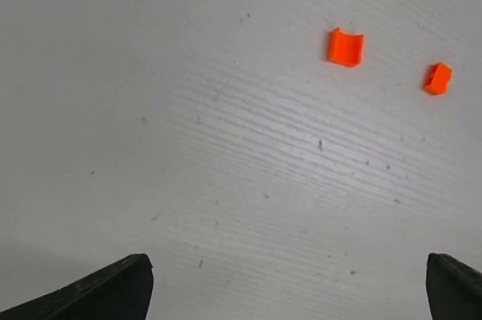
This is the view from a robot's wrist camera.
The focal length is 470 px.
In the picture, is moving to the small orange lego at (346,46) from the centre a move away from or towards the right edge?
Towards
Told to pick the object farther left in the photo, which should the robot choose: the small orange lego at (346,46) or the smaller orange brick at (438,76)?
The small orange lego
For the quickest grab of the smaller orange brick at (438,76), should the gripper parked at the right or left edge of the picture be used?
Right
